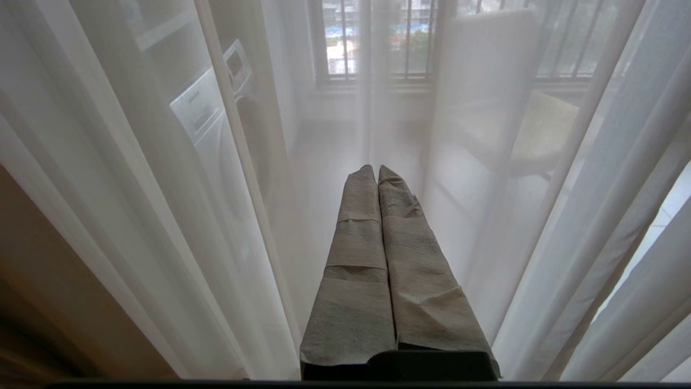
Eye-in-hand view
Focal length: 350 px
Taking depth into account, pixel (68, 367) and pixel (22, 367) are 5 in apart.
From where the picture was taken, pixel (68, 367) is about 35 in away.
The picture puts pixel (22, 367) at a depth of 30 in.
